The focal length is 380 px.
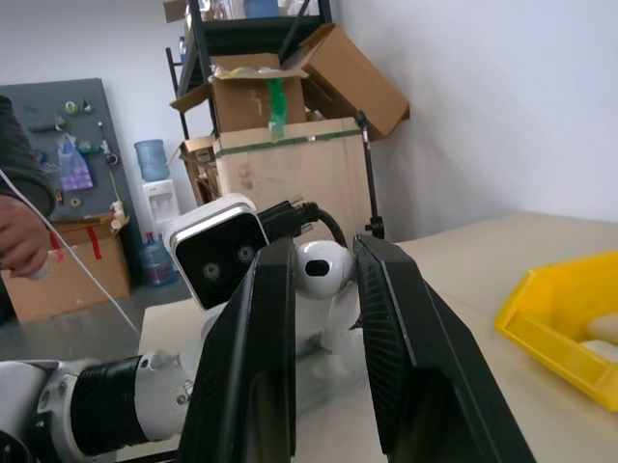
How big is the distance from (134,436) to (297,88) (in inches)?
40.16

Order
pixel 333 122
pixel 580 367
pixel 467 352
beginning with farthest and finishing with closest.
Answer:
pixel 333 122, pixel 580 367, pixel 467 352

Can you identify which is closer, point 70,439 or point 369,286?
point 369,286

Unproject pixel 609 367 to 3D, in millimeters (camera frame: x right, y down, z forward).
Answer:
(224, 100, 276)

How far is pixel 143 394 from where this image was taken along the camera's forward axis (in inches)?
9.53

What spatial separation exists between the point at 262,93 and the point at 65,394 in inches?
38.77

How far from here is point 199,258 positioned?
18.1 centimetres

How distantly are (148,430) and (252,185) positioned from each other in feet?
2.926

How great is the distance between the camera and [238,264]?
0.602 feet

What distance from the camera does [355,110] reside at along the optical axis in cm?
113.2

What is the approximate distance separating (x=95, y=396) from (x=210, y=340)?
230mm

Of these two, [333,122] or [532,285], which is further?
[333,122]

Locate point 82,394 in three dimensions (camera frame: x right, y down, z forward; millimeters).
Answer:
(-143, 106, 242)

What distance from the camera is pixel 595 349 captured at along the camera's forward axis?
0.318 m

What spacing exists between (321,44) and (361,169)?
37.7 cm

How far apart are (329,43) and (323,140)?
273 millimetres

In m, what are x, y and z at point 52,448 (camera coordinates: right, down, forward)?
(-0.155, 0.133, 0.230)

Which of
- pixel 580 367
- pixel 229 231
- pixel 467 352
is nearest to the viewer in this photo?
pixel 467 352

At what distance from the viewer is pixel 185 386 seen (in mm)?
247

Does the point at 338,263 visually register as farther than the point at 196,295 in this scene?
No

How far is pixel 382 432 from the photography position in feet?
0.225

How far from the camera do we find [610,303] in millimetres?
396

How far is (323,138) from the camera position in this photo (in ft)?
3.688
